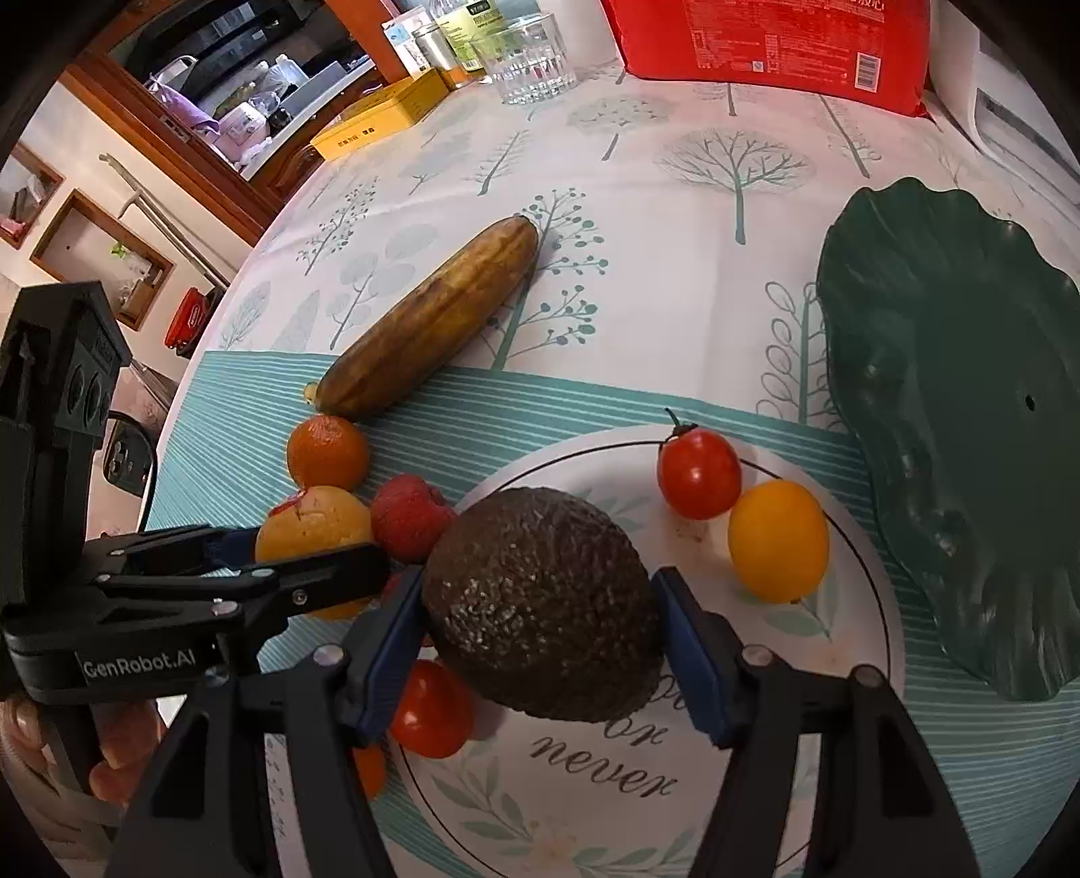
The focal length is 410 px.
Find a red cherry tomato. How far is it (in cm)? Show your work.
Location: (699, 473)
Edges: (690, 519), (709, 430)
Span in pixels = √((709 − 690)² + (519 − 430)²) = 91 px
True span ≈ 2.8 cm
Depth = focal length × true span ÷ span in pixels = 410 × 2.8 ÷ 91 = 12.6 cm
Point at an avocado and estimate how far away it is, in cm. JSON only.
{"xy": [538, 592], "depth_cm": 9.7}
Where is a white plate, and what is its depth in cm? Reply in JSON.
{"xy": [575, 799], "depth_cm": 11.3}
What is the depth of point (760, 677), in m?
0.066
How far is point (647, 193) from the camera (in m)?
0.185
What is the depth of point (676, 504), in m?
0.123
